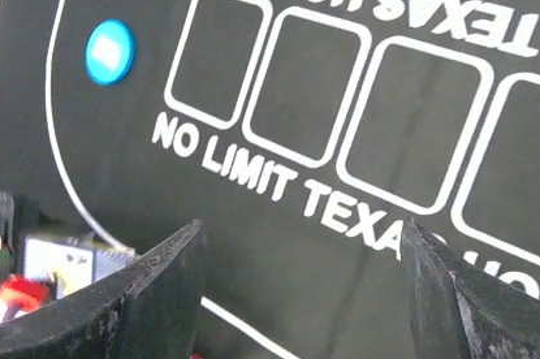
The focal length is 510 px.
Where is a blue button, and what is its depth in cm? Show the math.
Pixel: (109, 47)
Edges: (110, 20), (110, 83)
Size in pixels = 83 − 20 = 63 px
Actual size ≈ 5.3 cm
Depth = focal length × actual size ÷ size in pixels = 510 × 5.3 ÷ 63 = 42.9 cm
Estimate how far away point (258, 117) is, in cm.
35.7
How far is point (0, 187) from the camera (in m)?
0.49
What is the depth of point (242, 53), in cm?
36.4
